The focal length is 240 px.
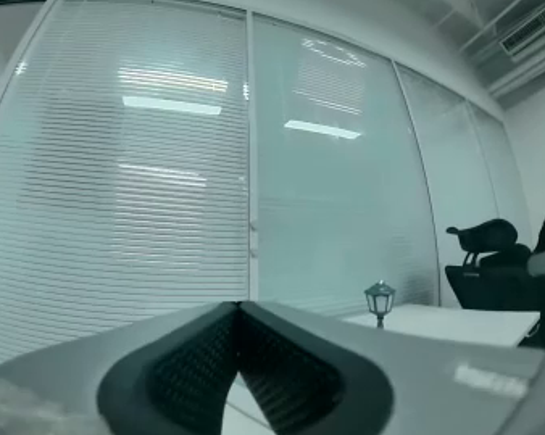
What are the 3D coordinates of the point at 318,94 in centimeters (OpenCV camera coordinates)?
(24.9, -61.2, 113.4)

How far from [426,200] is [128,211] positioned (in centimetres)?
149.9

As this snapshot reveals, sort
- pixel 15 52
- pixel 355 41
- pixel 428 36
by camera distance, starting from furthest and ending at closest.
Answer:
pixel 428 36, pixel 355 41, pixel 15 52

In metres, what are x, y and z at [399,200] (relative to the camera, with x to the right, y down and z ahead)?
(0.658, -0.073, 1.231)

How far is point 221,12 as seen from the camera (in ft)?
3.284

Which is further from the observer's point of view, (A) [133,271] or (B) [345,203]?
(B) [345,203]

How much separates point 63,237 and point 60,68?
72.2 centimetres

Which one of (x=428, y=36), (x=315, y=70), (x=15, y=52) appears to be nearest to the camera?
(x=15, y=52)

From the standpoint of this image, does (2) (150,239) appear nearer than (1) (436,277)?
Yes

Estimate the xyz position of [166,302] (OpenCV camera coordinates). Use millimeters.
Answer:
(-332, 286, 737)

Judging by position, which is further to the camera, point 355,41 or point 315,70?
point 355,41

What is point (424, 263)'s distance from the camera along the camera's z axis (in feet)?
4.107

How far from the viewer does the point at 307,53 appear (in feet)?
3.820

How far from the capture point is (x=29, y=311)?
536 millimetres

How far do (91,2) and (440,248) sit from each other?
2345mm

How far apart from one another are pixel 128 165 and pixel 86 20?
838 mm

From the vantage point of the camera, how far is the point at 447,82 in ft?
5.847

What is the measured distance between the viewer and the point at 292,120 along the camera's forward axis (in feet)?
3.411

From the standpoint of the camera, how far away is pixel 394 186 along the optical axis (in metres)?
1.234

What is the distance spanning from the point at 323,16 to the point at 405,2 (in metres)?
1.452

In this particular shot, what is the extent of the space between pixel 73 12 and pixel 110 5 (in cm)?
19.8

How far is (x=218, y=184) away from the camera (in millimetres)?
867

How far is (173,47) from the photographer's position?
87.0 cm
